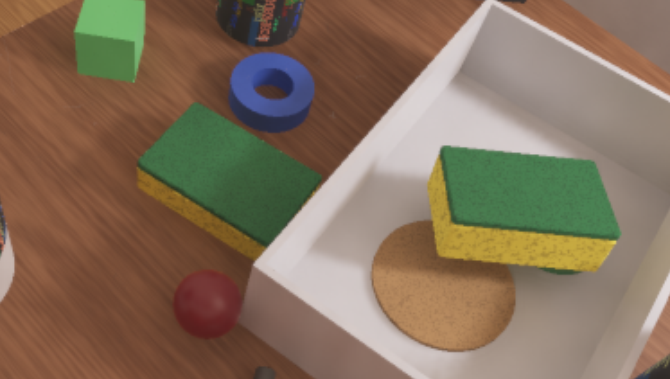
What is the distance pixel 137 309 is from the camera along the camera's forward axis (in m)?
0.49

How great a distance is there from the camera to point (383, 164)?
599mm

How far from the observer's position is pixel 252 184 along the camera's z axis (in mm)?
530

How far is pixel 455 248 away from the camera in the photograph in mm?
520

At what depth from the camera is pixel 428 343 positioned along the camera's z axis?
1.695 feet

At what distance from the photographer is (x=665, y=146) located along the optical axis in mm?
615

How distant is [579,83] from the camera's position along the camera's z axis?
61.9 centimetres

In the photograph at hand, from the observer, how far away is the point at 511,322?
0.54 meters

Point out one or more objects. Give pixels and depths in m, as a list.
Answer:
- cube [110, 36]: 0.562 m
- sponge [520, 209]: 0.517 m
- ball [207, 304]: 0.461 m
